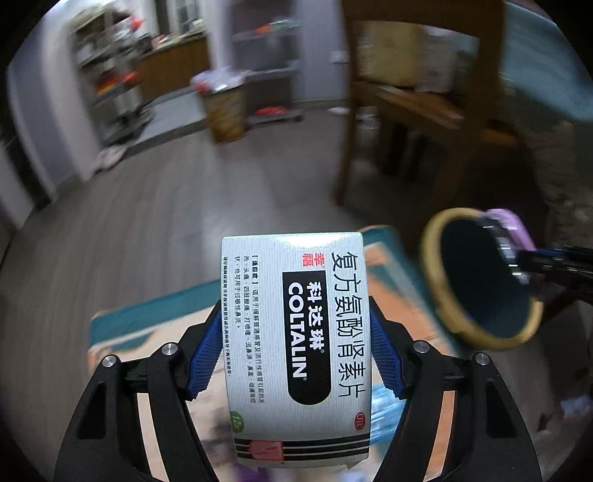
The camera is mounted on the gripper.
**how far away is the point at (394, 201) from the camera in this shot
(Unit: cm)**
Depth: 74.8 centimeters.

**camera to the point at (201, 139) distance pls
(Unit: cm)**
I'd say 113.1 centimeters.

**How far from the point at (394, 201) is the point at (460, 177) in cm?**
Best guess: 46.3 centimeters.

